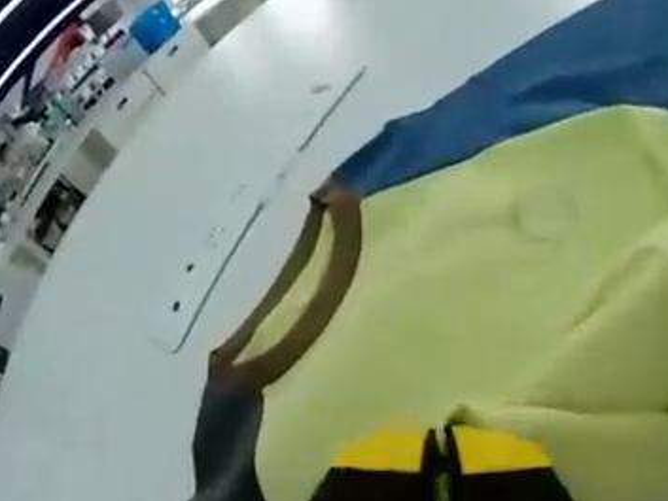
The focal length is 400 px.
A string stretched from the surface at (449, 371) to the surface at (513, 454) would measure 68mm.
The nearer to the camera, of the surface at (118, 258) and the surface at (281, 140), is the surface at (281, 140).
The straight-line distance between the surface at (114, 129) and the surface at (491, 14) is 2044mm.
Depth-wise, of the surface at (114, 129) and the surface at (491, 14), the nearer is the surface at (491, 14).
